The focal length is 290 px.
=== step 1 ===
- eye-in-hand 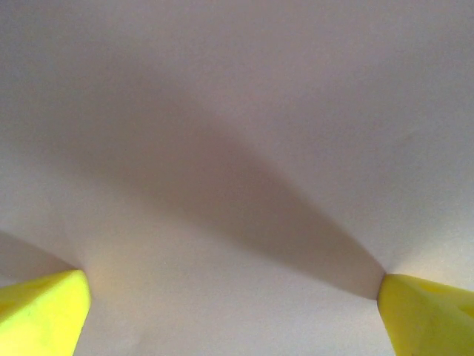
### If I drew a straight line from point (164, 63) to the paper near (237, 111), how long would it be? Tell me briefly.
roughly 0.02 m

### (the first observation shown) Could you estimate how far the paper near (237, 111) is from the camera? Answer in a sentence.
That's 0.07 m.

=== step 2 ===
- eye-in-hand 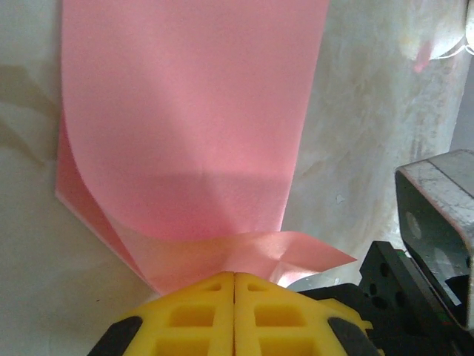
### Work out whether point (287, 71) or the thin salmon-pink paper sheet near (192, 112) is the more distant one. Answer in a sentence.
The farther one is point (287, 71).

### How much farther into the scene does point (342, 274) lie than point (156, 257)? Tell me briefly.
By about 0.14 m.

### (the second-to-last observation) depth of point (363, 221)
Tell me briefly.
Somewhere near 0.08 m.

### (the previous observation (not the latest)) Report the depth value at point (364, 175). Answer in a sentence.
It's 0.08 m away.

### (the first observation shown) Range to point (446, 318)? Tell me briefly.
0.07 m or so.

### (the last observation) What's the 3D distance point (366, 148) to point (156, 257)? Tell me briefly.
0.17 m or so.

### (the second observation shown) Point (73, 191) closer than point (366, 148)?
yes

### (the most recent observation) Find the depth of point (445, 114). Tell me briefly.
Maybe 0.40 m.

